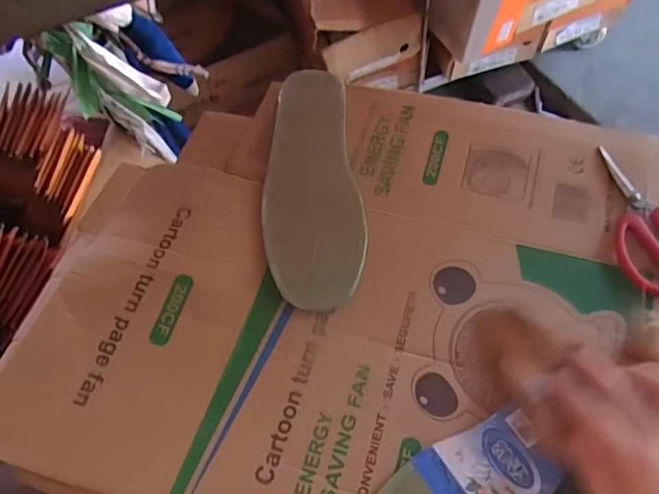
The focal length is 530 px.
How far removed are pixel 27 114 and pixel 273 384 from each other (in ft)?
1.68

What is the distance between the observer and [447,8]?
2.873 ft

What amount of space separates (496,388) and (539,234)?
0.461 feet

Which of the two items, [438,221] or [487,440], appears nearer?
[487,440]

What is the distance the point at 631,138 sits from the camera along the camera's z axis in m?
0.48

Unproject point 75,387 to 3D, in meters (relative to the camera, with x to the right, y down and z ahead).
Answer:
(-0.181, 0.101, 0.378)

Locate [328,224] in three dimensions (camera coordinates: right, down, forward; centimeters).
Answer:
(-0.1, -1.9, 44.9)

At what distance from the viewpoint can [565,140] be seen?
484mm

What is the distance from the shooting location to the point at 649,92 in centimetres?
111.3

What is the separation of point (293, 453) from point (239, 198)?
0.22 m

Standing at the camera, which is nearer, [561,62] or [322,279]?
[322,279]

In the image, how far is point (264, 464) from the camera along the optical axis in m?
0.36

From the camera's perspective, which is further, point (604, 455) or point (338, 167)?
point (338, 167)

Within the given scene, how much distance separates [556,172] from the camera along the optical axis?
0.47 meters

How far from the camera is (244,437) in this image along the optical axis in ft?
1.20

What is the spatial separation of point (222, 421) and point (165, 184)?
0.709 feet

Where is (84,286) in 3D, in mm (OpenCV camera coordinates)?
(-189, 30, 409)

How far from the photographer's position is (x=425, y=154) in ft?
1.59

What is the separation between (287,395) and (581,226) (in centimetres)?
27.9

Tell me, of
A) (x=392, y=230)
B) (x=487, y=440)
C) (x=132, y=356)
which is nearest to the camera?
(x=487, y=440)

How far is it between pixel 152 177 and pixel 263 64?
1.875 ft

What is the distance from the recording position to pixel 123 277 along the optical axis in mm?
414

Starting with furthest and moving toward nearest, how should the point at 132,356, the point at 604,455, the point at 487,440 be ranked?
the point at 132,356 > the point at 487,440 > the point at 604,455
